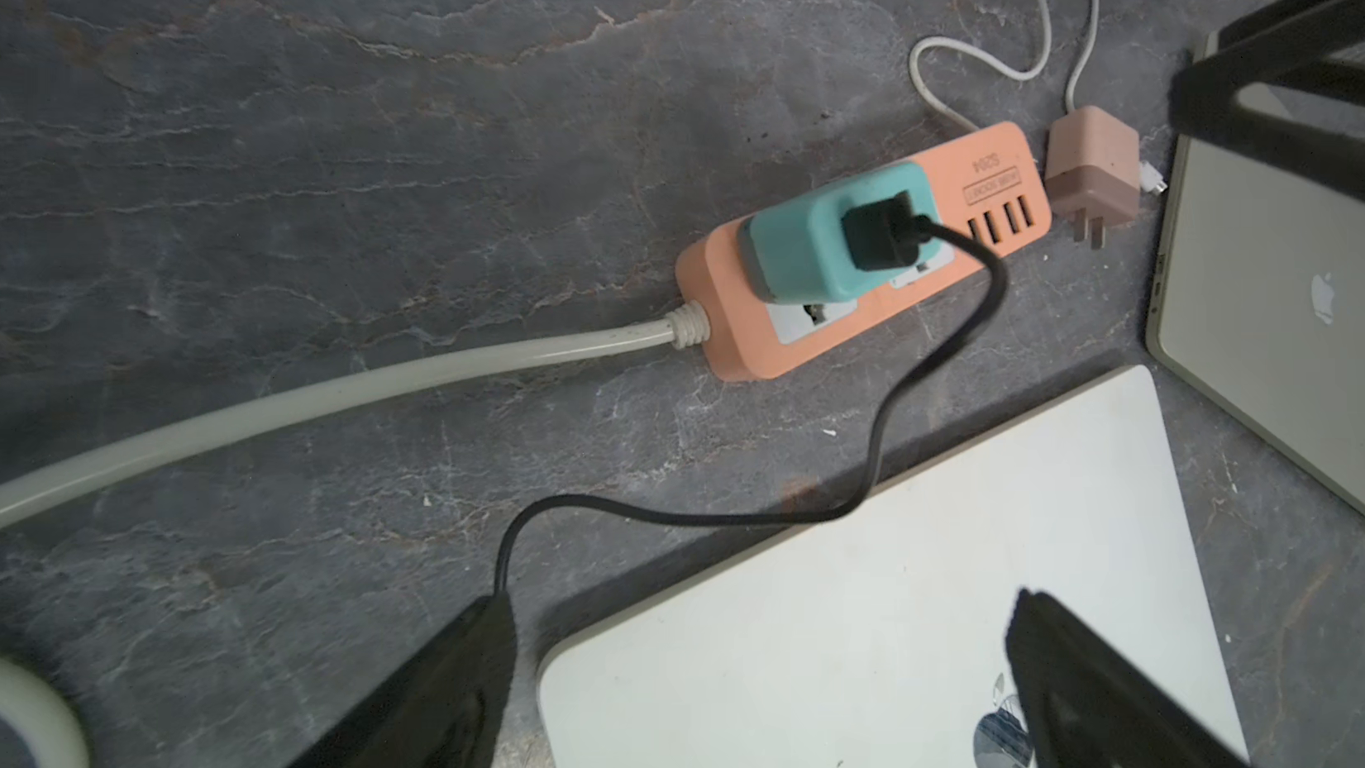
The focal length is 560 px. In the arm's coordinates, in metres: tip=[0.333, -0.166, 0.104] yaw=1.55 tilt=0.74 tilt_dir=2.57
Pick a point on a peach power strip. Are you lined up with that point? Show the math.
Peach power strip: pixel (982, 173)
Where the gripper would land, going straight down: (629, 509)
Error right in the image: about 0.128 m
Error up in the image: about 0.116 m
Image right, in the arm's axes = (cos(yaw), sin(yaw)) = (cos(1.55), sin(1.55)) = (0.021, 1.000)
Image up, in the arm's axes = (-sin(yaw), cos(yaw)) = (-1.000, 0.021)
Move = error right * image right + error up * image up = 0.128 * (0.021, 1.000) + 0.116 * (-1.000, 0.021) = (-0.113, 0.130) m
Target = tip + move = (0.333, -0.166) + (-0.113, 0.130) = (0.220, -0.036) m
Length of the move = sqrt((-0.113)^2 + 0.130^2) = 0.172 m
Lined up (within 0.02 m)? 0.172 >= 0.02, so no
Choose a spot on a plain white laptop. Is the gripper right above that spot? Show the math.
Plain white laptop: pixel (811, 673)
Where the gripper would land, going straight down: (629, 509)
Error right in the image: about 0.063 m
Error up in the image: about -0.055 m
Image right, in the arm's axes = (cos(yaw), sin(yaw)) = (cos(1.55), sin(1.55)) = (0.021, 1.000)
Image up, in the arm's axes = (-sin(yaw), cos(yaw)) = (-1.000, 0.021)
Move = error right * image right + error up * image up = 0.063 * (0.021, 1.000) + (-0.055) * (-1.000, 0.021) = (0.056, 0.062) m
Target = tip + move = (0.333, -0.166) + (0.056, 0.062) = (0.389, -0.104) m
Length of the move = sqrt(0.056^2 + 0.062^2) = 0.084 m
Lined up (within 0.02 m)? 0.084 >= 0.02, so no
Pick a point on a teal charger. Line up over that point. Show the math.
Teal charger: pixel (794, 249)
Where the gripper would land, going straight down: (629, 509)
Error right in the image: about 0.029 m
Error up in the image: about 0.072 m
Image right, in the arm's axes = (cos(yaw), sin(yaw)) = (cos(1.55), sin(1.55)) = (0.021, 1.000)
Image up, in the arm's axes = (-sin(yaw), cos(yaw)) = (-1.000, 0.021)
Move = error right * image right + error up * image up = 0.029 * (0.021, 1.000) + 0.072 * (-1.000, 0.021) = (-0.071, 0.031) m
Target = tip + move = (0.333, -0.166) + (-0.071, 0.031) = (0.262, -0.135) m
Length of the move = sqrt((-0.071)^2 + 0.031^2) = 0.077 m
Lined up to begin with (within 0.02 m)? 0.077 >= 0.02, so no
